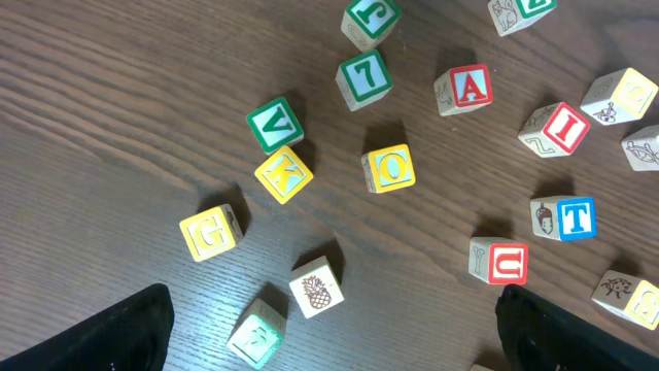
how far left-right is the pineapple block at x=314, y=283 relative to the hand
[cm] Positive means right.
-1.1
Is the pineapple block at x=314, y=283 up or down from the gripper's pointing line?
down
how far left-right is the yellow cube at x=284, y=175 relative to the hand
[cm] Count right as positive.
-3.2
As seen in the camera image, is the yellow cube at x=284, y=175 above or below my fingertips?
above
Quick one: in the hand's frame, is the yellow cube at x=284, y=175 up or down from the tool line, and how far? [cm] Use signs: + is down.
2.3
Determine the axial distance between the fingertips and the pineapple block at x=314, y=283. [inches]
4.3
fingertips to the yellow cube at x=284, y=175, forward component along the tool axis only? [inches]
5.5
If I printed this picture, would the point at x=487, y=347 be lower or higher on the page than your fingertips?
lower
